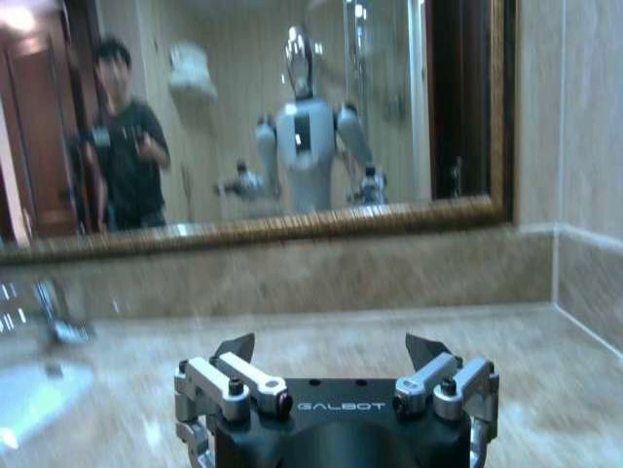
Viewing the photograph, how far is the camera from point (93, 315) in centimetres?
83.3

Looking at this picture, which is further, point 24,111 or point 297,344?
point 24,111

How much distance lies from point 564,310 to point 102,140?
191.1cm

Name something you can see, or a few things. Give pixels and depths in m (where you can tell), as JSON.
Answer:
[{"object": "worktop", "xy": [340, 341], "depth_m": 0.609}, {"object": "sink", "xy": [40, 391]}]

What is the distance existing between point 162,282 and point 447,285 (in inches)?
26.34

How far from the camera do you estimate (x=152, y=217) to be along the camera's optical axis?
186.0 cm

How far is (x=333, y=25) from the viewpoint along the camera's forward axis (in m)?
2.555

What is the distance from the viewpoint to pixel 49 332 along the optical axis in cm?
74.7

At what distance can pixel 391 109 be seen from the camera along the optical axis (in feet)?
9.254

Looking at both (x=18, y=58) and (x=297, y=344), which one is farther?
(x=18, y=58)

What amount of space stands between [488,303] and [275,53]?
8.872ft

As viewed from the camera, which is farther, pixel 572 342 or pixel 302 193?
pixel 302 193

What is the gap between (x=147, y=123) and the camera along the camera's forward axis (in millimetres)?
1859

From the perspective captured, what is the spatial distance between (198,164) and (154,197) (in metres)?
1.014

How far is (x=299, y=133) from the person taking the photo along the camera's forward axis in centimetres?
144.9

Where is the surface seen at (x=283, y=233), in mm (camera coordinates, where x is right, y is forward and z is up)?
(-67, 714, 14)

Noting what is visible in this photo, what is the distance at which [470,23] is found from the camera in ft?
4.291

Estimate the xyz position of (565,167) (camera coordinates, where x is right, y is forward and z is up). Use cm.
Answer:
(46.9, 58.5, 10.4)
